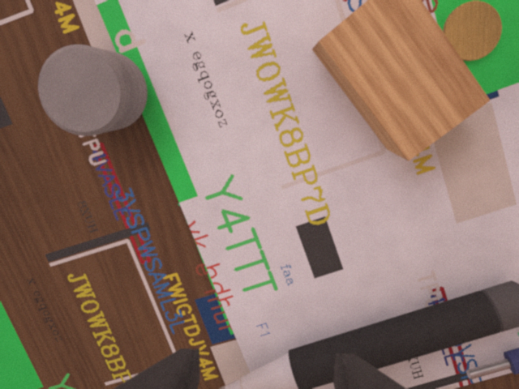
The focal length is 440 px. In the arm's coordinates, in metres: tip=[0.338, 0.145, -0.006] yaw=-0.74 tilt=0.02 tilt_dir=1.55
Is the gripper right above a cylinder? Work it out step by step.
Cylinder: at (91, 90)
Spot straight below the gripper: (269, 299)
Offset right in the image ≈ -0.061 m
Offset up in the image ≈ 0.088 m
Image right, in the arm's axes = (cos(yaw), sin(yaw)) = (cos(-0.74), sin(-0.74)) = (0.738, -0.674)
Image up, in the arm's axes = (-sin(yaw), cos(yaw)) = (0.674, 0.738)
Move = offset right × image right + offset up × image up = -0.061 × (0.738, -0.674) + 0.088 × (0.674, 0.738) = (0.014, 0.106) m
Target = tip + move = (0.338, 0.145) + (0.014, 0.106) = (0.352, 0.251) m
Distance to move = √(0.014² + 0.106²) = 0.107 m
Lined up (within 0.02 m)? 0.107 ≥ 0.02, so no
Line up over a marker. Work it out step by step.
Marker: at (393, 339)
Spot straight below the gripper: (269, 299)
Offset right in the image ≈ 0.051 m
Offset up in the image ≈ -0.007 m
Image right, in the arm's axes = (cos(yaw), sin(yaw)) = (cos(-0.74), sin(-0.74)) = (0.738, -0.674)
Image up, in the arm's axes = (-sin(yaw), cos(yaw)) = (0.674, 0.738)
Move = offset right × image right + offset up × image up = 0.051 × (0.738, -0.674) + (-0.007) × (0.674, 0.738) = (0.033, -0.040) m
Target = tip + move = (0.338, 0.145) + (0.033, -0.040) = (0.371, 0.105) m
Distance to move = √(0.033² + (-0.040)²) = 0.052 m
Lined up already (within 0.02 m)? 0.052 ≥ 0.02, so no
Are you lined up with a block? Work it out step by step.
Block: at (401, 74)
Spot straight below the gripper: (269, 299)
Offset right in the image ≈ 0.040 m
Offset up in the image ≈ 0.094 m
Image right, in the arm's axes = (cos(yaw), sin(yaw)) = (cos(-0.74), sin(-0.74)) = (0.738, -0.674)
Image up, in the arm's axes = (-sin(yaw), cos(yaw)) = (0.674, 0.738)
Move = offset right × image right + offset up × image up = 0.040 × (0.738, -0.674) + 0.094 × (0.674, 0.738) = (0.093, 0.042) m
Target = tip + move = (0.338, 0.145) + (0.093, 0.042) = (0.431, 0.187) m
Distance to move = √(0.093² + 0.042²) = 0.102 m
Lined up (within 0.02 m)? 0.102 ≥ 0.02, so no
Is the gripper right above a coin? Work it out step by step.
Coin: at (473, 29)
Spot straight below the gripper: (269, 299)
Offset right in the image ≈ 0.072 m
Offset up in the image ≈ 0.112 m
Image right, in the arm's axes = (cos(yaw), sin(yaw)) = (cos(-0.74), sin(-0.74)) = (0.738, -0.674)
Image up, in the arm's axes = (-sin(yaw), cos(yaw)) = (0.674, 0.738)
Move = offset right × image right + offset up × image up = 0.072 × (0.738, -0.674) + 0.112 × (0.674, 0.738) = (0.129, 0.034) m
Target = tip + move = (0.338, 0.145) + (0.129, 0.034) = (0.467, 0.179) m
Distance to move = √(0.129² + 0.034²) = 0.133 m
Lined up (within 0.02 m)? 0.133 ≥ 0.02, so no
